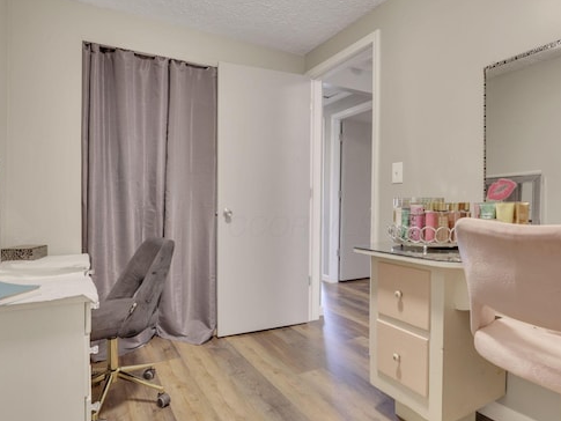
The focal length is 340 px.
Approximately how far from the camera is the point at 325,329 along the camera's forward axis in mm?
2920

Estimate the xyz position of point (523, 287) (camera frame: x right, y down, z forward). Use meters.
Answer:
(0.53, 0.17, 0.70)

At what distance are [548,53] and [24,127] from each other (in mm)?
2918

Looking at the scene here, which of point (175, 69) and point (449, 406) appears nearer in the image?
point (449, 406)

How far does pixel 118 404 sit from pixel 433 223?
1.85m

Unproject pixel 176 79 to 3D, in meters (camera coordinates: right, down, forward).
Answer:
(-0.79, -1.01, 2.71)

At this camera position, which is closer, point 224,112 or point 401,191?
point 401,191

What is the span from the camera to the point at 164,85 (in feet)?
8.78

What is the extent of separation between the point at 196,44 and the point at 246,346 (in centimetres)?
239

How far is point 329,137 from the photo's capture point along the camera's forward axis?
4969mm

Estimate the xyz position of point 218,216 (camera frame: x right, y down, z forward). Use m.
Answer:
(-0.49, 0.05, 2.74)

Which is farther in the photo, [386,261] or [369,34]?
[369,34]

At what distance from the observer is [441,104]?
188cm

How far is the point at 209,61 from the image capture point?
2838 millimetres

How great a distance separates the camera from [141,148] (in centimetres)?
262

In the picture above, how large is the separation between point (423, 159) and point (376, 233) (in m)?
0.60

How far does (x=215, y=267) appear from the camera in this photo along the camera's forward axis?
281 cm

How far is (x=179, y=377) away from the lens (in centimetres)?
208

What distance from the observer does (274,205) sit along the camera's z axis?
2.94m

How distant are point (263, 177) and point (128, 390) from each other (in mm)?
1765

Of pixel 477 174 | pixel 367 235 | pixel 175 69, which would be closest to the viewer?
pixel 477 174

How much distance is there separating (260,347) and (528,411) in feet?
5.50

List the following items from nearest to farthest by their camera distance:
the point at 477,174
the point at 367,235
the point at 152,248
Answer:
1. the point at 477,174
2. the point at 152,248
3. the point at 367,235
